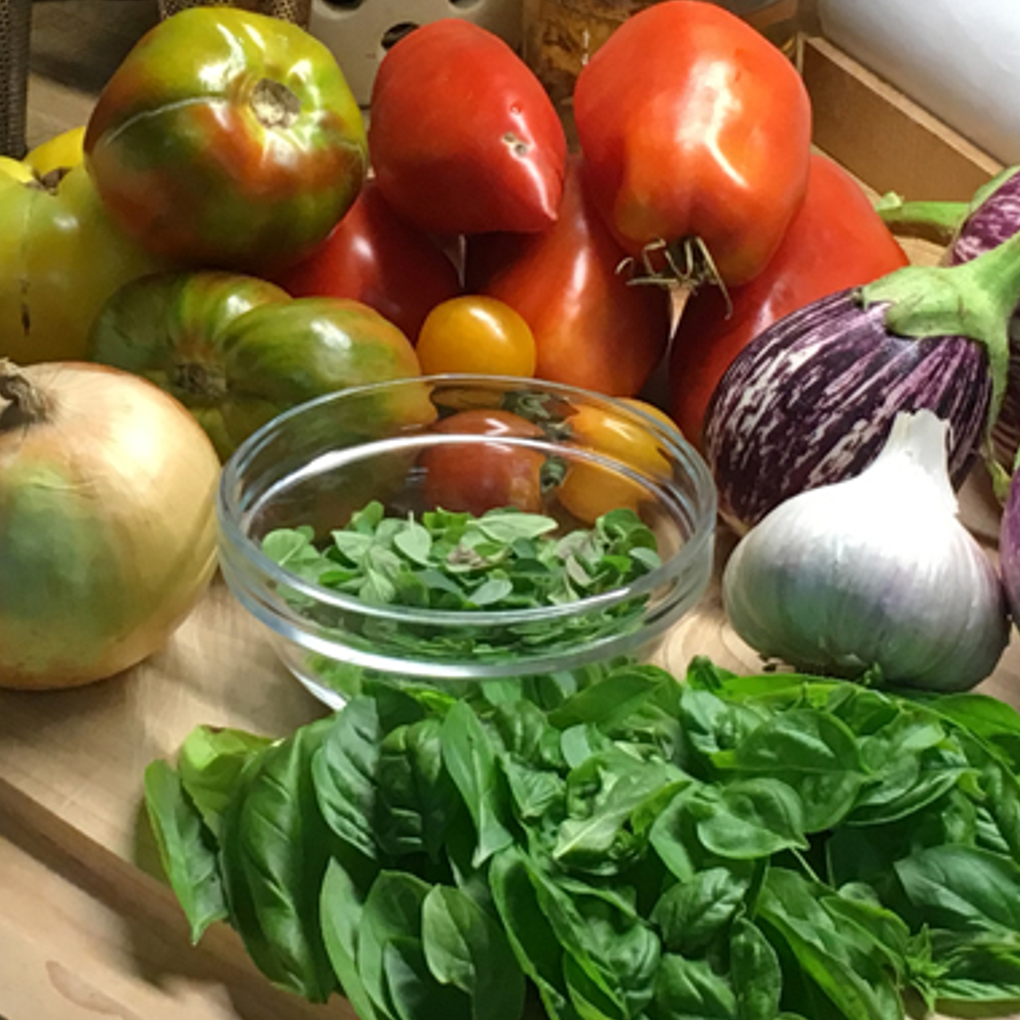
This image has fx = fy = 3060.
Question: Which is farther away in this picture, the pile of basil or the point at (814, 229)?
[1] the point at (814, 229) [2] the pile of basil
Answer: [1]

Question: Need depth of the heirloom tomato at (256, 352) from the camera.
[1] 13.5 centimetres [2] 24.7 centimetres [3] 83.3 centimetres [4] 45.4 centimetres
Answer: [3]

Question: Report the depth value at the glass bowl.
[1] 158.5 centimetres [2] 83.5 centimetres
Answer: [2]

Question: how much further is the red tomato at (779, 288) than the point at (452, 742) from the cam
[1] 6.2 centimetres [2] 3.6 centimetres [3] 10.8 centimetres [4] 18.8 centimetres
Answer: [4]

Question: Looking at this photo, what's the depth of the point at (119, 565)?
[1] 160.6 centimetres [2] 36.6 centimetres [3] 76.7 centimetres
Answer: [3]

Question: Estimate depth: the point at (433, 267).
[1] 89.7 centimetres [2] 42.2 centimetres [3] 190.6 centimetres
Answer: [1]

